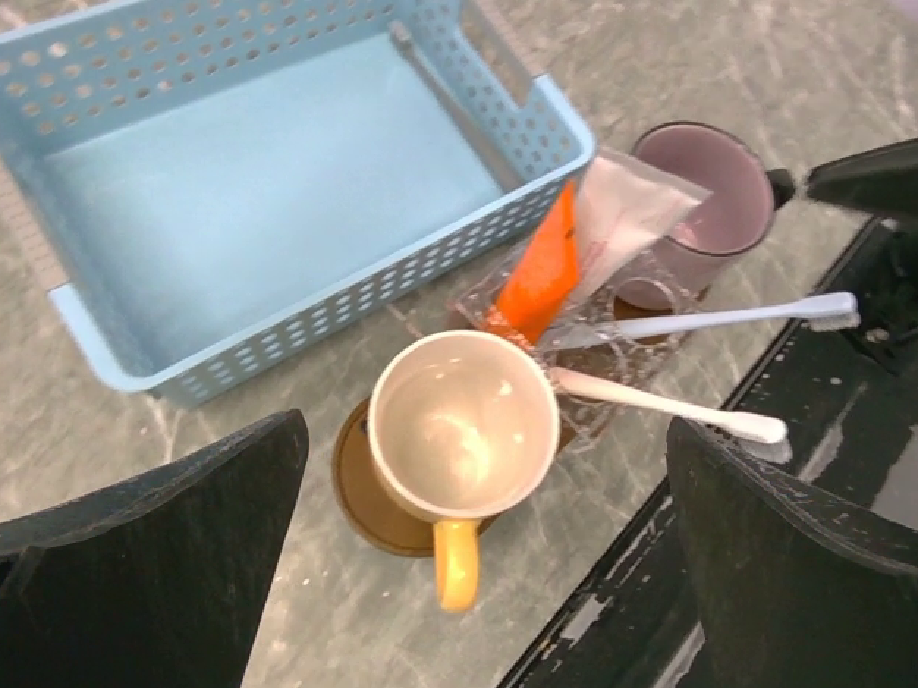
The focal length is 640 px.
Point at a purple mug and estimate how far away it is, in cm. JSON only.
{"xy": [691, 150], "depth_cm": 37.8}
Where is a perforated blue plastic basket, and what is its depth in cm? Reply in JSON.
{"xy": [233, 167], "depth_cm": 41.6}
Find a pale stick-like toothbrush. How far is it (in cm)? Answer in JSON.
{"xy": [760, 432], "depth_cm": 22.8}
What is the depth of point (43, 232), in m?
0.300
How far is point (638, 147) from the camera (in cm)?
35.3
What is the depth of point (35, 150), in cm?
38.1
